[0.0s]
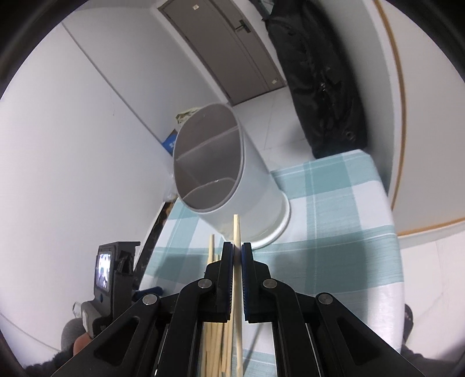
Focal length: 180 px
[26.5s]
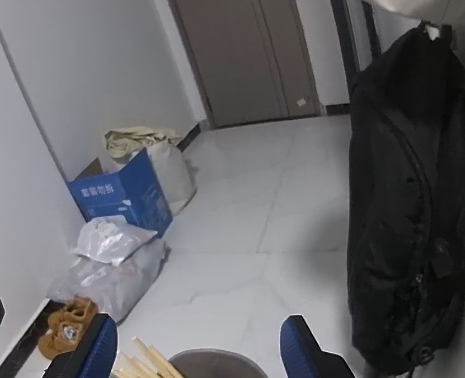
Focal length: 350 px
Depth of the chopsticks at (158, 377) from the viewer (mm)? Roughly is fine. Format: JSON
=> {"result_mm": 228}
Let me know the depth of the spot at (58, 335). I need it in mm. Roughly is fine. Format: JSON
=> {"result_mm": 964}
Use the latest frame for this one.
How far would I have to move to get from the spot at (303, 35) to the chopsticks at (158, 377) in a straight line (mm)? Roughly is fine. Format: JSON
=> {"result_mm": 2300}
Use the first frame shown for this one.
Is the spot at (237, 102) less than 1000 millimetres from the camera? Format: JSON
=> {"result": false}
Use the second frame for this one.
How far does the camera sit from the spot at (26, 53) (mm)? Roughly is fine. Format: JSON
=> {"result_mm": 1171}
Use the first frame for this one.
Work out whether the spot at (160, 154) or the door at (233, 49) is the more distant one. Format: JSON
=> {"result": "door at (233, 49)"}
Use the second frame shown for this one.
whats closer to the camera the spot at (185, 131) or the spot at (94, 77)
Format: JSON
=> {"result": "spot at (94, 77)"}
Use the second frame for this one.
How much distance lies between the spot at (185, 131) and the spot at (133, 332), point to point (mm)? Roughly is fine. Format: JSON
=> {"result_mm": 1663}
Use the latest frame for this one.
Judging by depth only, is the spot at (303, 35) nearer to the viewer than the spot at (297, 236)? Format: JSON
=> {"result": false}
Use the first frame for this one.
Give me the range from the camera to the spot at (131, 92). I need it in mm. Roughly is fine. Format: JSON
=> {"result_mm": 1084}
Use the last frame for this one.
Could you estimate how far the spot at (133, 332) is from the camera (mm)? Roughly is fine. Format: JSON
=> {"result_mm": 1041}
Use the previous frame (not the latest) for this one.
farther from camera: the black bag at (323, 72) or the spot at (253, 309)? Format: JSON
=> {"result": "black bag at (323, 72)"}
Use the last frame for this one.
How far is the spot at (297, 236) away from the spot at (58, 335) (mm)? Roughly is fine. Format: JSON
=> {"result_mm": 934}
